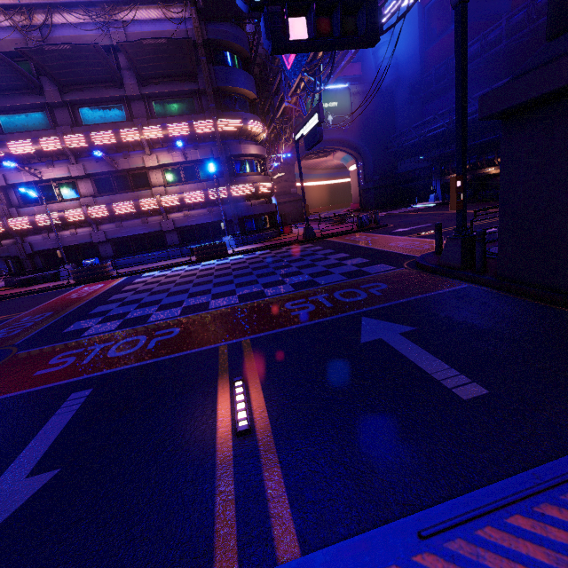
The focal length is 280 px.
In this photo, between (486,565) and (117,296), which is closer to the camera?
(486,565)

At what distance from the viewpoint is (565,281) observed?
528cm

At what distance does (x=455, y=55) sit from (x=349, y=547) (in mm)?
9715

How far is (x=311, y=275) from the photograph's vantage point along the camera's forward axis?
1065cm

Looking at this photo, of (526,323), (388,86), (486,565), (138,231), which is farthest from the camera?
(388,86)

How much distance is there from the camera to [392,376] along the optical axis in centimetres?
407

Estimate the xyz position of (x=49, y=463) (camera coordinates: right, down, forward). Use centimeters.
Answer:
(-290, 222, 351)

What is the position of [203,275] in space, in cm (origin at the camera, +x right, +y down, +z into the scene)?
(-405, -43, 1432)

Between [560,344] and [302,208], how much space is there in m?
43.3

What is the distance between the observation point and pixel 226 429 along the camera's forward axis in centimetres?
359

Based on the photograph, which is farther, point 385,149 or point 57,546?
point 385,149

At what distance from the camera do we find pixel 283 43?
19.5 ft

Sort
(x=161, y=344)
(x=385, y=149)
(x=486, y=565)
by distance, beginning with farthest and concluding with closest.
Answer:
(x=385, y=149), (x=161, y=344), (x=486, y=565)

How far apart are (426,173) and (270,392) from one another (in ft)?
150

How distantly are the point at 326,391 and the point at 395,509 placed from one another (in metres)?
1.69

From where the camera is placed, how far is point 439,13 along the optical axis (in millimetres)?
38094

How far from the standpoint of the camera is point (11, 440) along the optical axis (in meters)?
4.07

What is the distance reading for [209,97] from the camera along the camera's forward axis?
20.8 m

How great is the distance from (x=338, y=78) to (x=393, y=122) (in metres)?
11.1

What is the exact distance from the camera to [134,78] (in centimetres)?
1961

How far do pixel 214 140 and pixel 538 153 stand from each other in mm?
21091

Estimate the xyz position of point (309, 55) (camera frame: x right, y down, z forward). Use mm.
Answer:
(1482, -13391, 16641)

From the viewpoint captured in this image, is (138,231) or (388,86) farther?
(388,86)
